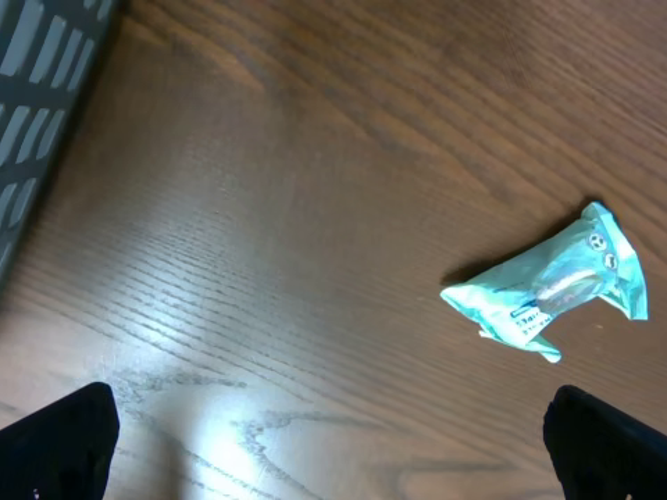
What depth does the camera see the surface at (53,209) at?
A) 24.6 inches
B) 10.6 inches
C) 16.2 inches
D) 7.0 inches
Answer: B
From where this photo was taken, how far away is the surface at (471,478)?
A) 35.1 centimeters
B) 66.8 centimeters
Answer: A
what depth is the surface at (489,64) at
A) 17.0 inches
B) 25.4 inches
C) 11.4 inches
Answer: C
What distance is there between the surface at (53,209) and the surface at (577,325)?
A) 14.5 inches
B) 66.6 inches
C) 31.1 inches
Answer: A
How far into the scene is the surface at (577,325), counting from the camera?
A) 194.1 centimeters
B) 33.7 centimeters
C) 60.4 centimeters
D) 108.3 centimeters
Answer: B
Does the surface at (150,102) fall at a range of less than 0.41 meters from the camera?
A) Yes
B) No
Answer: A
